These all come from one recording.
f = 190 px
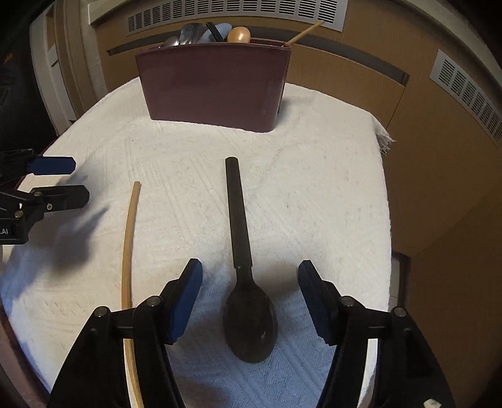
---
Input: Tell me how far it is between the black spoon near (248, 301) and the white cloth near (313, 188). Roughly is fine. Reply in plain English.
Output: The estimated distance from the white cloth near (313, 188) to the black spoon near (248, 301) is 0.11 meters.
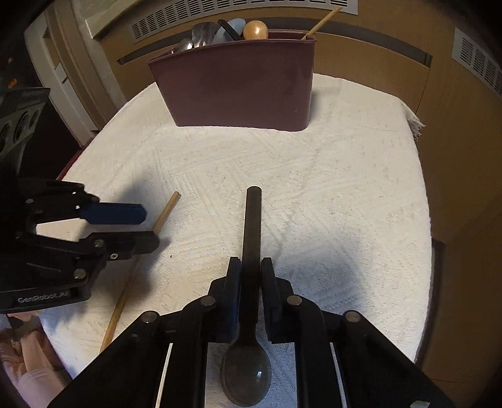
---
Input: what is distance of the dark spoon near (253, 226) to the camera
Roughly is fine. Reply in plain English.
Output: The dark spoon near (253, 226) sits 0.14 meters from the camera.
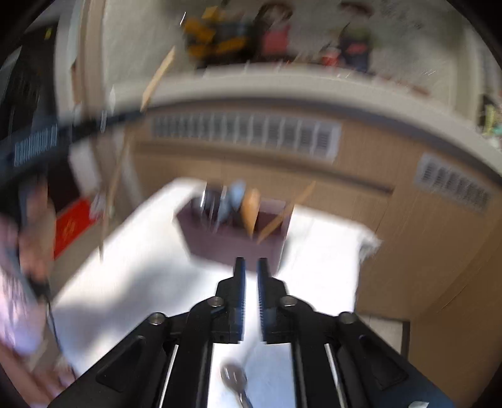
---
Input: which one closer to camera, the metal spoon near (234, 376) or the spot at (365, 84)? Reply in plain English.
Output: From the camera's viewpoint, the closer of the metal spoon near (234, 376) and the spot at (365, 84) is the metal spoon near (234, 376).
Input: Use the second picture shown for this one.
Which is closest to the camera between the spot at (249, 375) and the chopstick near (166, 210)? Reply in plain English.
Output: In the comparison between the spot at (249, 375) and the chopstick near (166, 210), the closer to the camera is the spot at (249, 375).
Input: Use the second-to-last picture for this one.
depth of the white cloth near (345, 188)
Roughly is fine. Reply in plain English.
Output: The white cloth near (345, 188) has a depth from the camera of 0.15 meters.
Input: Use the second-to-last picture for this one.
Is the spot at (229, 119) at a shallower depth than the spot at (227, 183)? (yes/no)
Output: No
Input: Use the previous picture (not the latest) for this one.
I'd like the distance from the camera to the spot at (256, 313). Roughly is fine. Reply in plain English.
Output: The z-distance from the camera to the spot at (256, 313) is 0.11 meters.
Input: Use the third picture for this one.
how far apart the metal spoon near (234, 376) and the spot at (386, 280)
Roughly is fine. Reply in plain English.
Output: The metal spoon near (234, 376) and the spot at (386, 280) sit about 0.55 meters from each other.
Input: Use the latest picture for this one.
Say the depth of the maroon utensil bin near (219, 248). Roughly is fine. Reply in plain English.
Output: The camera is separated from the maroon utensil bin near (219, 248) by 0.31 meters.
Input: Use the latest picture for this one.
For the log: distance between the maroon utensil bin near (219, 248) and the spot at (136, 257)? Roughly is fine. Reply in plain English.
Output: The distance separating the maroon utensil bin near (219, 248) and the spot at (136, 257) is roughly 0.21 meters.
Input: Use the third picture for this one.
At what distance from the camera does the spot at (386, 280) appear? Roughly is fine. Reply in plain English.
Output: The distance from the camera to the spot at (386, 280) is 0.48 meters.
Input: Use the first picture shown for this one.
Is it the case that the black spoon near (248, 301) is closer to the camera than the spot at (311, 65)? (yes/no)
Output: Yes
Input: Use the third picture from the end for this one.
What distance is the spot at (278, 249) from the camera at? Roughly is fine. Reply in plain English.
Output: From where the picture was taken, the spot at (278, 249) is about 0.13 meters away.
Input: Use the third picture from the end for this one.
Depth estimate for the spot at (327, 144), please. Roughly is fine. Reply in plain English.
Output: The range from the camera to the spot at (327, 144) is 0.21 meters.
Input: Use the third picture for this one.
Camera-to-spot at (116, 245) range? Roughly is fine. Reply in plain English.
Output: The depth of the spot at (116, 245) is 0.39 meters.
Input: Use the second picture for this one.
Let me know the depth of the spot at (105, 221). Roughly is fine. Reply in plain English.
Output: Looking through the camera, the spot at (105, 221) is about 0.12 meters away.
